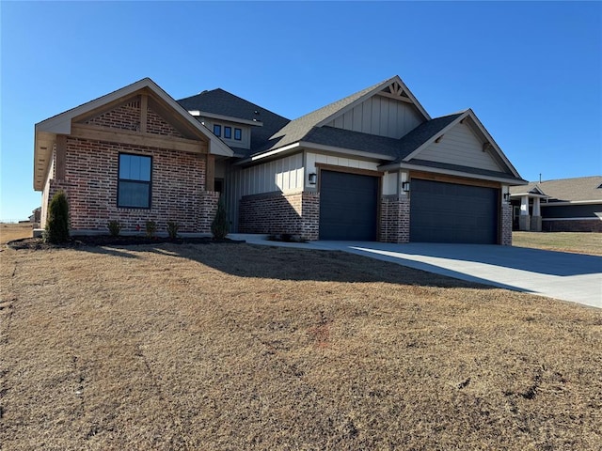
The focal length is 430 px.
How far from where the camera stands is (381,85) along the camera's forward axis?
1603cm

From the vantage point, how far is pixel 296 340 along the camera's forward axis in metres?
4.03

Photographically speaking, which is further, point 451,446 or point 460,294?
point 460,294

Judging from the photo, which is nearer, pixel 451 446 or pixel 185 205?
pixel 451 446

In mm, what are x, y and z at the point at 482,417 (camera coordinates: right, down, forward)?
(1201, 1276, 2820)

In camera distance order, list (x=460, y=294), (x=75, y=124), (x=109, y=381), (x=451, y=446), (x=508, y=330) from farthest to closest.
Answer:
(x=75, y=124) > (x=460, y=294) > (x=508, y=330) > (x=109, y=381) > (x=451, y=446)

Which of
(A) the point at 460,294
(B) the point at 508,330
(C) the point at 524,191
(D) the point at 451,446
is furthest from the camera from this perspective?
(C) the point at 524,191

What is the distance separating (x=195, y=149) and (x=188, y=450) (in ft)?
36.3

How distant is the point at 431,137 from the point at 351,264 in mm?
8867

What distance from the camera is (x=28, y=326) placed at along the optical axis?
14.2 feet

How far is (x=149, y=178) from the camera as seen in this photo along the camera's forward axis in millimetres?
12336

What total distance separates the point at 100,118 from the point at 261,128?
8.91 m

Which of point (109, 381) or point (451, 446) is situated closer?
point (451, 446)

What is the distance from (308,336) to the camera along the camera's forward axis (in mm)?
4125

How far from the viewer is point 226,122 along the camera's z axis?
58.0 ft

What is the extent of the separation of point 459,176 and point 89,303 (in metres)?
14.5

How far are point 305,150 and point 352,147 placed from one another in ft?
5.68

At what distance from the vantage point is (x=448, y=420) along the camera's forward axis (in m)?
2.79

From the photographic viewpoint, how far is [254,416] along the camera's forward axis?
111 inches

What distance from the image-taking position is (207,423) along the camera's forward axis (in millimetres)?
2756

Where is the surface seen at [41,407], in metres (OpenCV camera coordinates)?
(-1.78, 1.25, 2.93)

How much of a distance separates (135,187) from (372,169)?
7988 millimetres

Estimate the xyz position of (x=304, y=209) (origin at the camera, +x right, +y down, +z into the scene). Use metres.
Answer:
(0.11, -0.50, 13.70)
